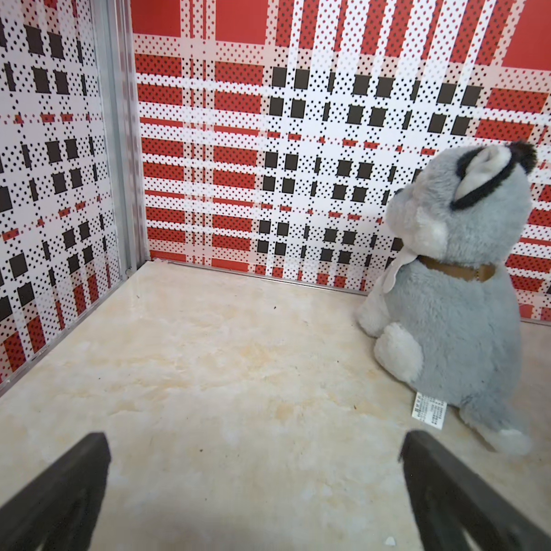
[request] Along the direction of approach, how far does the grey plush toy lie ahead of the tips?
[reply] 181 mm
[request] I'm aiming for the grey plush toy: left or right from here?
[reply] right
